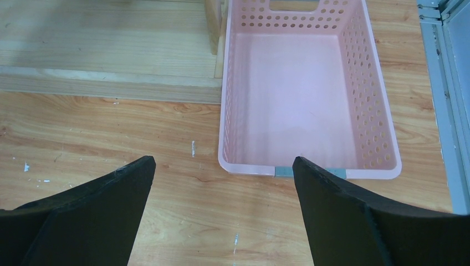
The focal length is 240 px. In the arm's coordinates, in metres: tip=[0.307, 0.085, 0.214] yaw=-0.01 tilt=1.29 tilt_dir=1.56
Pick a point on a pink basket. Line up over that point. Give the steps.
Pink basket: at (306, 107)
Going straight down, the gripper lands at: (230, 204)
Gap right in the picture ≈ 0.122 m
Gap up in the picture ≈ 0.150 m
Picture right, in the arm's axes = (cos(yaw), sin(yaw)) = (cos(-0.01), sin(-0.01)) = (1.000, -0.010)
Picture up, in the arm's axes = (-sin(yaw), cos(yaw)) = (0.010, 1.000)
Move = gap right × picture right + gap up × picture up = 0.122 × (1.000, -0.010) + 0.150 × (0.010, 1.000) = (0.123, 0.149) m
New position = tip + move = (0.307, 0.085) + (0.123, 0.149) = (0.430, 0.234) m
Distance to move = √(0.123² + 0.149²) = 0.193 m
Lined up to begin with (within 0.02 m)? 0.193 ≥ 0.02, so no
